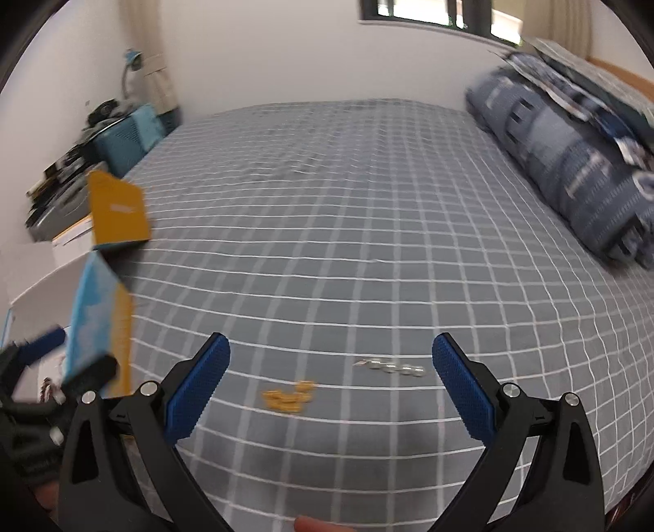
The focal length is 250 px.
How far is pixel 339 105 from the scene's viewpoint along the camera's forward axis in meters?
0.892

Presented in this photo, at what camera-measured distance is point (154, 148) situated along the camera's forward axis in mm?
858

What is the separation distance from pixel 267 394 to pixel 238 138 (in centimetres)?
87.3

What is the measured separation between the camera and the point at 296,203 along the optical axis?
486mm

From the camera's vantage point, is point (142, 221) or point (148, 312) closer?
point (148, 312)

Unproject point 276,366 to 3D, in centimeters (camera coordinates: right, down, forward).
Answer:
(-6.1, 10.8, 25.3)

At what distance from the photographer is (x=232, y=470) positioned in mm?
171

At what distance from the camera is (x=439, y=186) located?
1.705 feet

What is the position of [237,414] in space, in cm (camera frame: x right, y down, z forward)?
(-9.9, 15.3, 21.5)

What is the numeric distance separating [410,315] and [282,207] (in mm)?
320

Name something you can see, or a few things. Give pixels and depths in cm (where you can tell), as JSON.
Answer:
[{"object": "blue case", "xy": [126, 135]}, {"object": "folded blue patterned quilt", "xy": [572, 156]}, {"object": "grey checked bedspread", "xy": [347, 245], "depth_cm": 38.6}]

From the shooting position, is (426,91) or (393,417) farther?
(426,91)

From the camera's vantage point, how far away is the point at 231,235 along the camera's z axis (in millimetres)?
424

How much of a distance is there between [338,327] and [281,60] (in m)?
1.122

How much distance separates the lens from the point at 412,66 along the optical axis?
762mm

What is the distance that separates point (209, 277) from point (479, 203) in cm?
53.9

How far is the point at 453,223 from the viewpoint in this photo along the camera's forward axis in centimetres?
42.0

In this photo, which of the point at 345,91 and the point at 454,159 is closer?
the point at 454,159
